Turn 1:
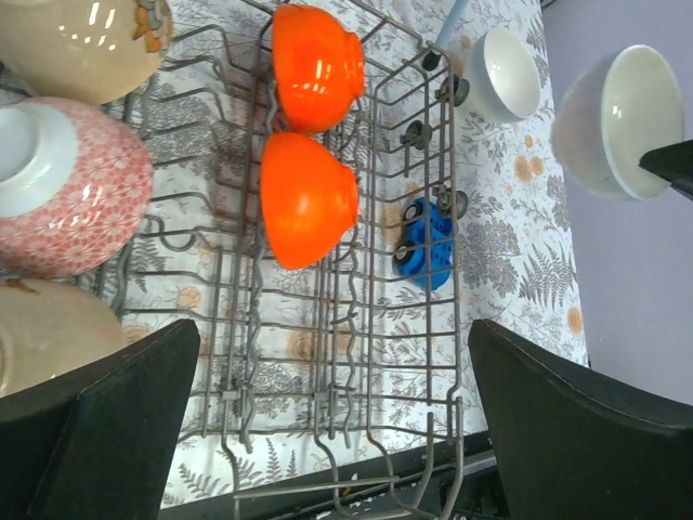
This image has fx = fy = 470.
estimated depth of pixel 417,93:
57.2 cm
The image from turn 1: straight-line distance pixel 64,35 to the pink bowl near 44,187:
9.7 cm
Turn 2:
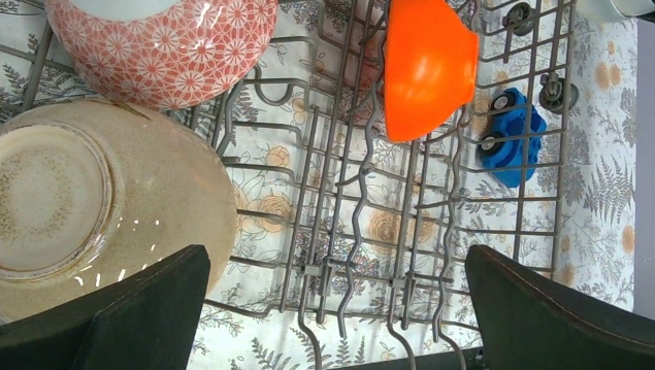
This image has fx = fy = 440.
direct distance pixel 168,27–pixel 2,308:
12.9 cm
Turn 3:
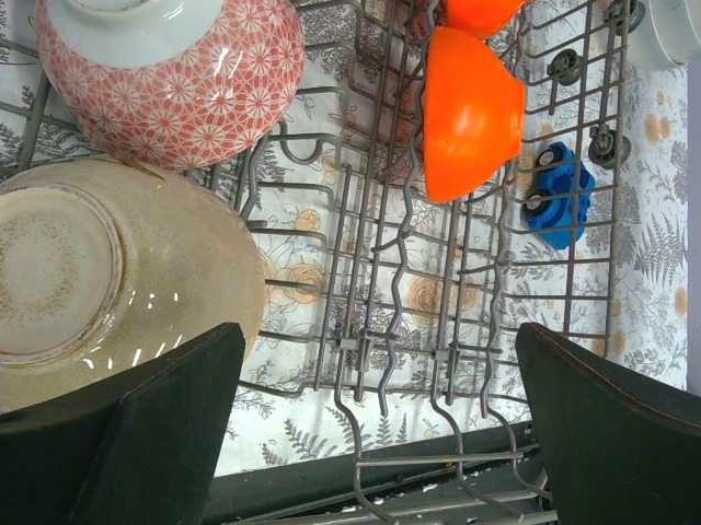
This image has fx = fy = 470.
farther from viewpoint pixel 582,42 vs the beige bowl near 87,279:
Pixel 582,42
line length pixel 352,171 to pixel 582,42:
35.1 cm
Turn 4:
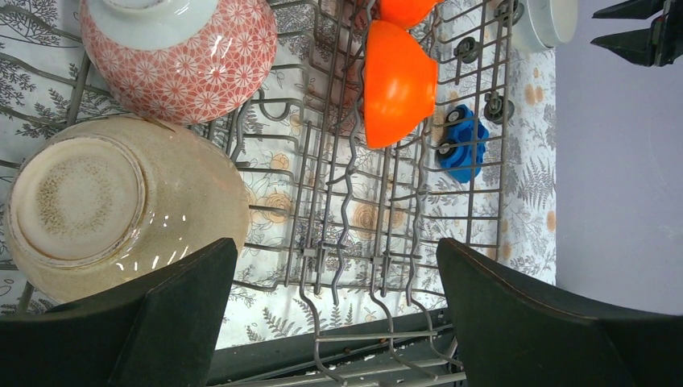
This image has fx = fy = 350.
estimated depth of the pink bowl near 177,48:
17.9 cm
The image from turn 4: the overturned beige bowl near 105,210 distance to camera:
15.1 cm
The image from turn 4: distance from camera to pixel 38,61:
21.0 cm
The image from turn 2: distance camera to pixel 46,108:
18.0 cm
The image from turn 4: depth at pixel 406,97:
28.3 cm
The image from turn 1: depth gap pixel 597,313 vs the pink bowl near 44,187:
49.9 cm
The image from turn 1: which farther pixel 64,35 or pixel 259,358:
Pixel 259,358
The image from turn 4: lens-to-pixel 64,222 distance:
15.0 cm
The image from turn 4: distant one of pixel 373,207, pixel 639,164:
Pixel 639,164
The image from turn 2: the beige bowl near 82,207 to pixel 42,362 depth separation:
9.8 cm
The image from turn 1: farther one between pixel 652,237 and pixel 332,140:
Pixel 652,237
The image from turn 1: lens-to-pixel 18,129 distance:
24.3 cm
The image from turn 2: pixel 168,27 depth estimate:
19.6 cm
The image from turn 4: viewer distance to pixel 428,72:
29.5 cm
